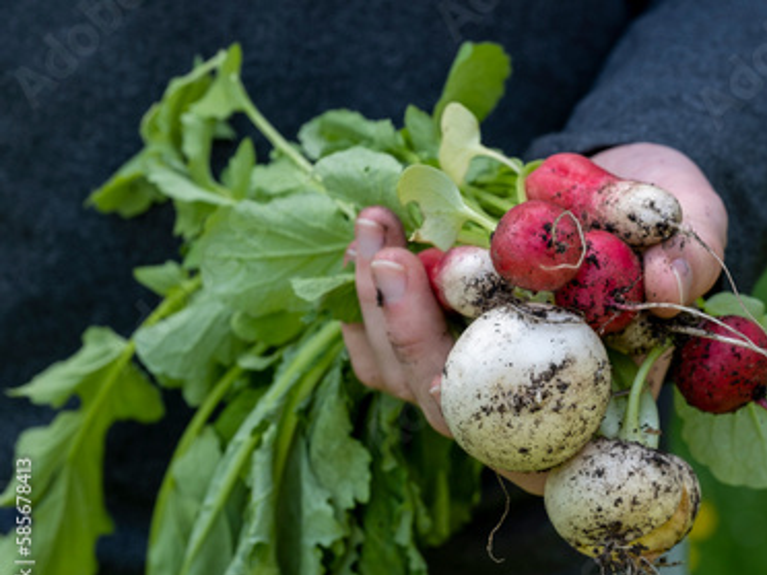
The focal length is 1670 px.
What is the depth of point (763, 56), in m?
0.648
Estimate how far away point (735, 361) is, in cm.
51.0
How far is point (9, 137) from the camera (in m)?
0.648
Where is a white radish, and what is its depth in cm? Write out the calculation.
Pixel: (526, 386)
Opposite edges: (462, 448), (588, 326)
Size in the image = sqrt((588 - 462)^2 + (448 - 326)^2) = 175 px
Real size: about 5.1 cm
Depth = focal length * real size / size in the image = 1670 * 5.1 / 175 = 48.7 cm
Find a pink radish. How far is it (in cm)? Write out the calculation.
Pixel: (607, 198)
Opposite edges: (532, 172), (677, 227)
Size in the image = sqrt((677 - 532)^2 + (227 - 172)^2) = 155 px
Real size: about 4.7 cm
Depth = focal length * real size / size in the image = 1670 * 4.7 / 155 = 50.6 cm
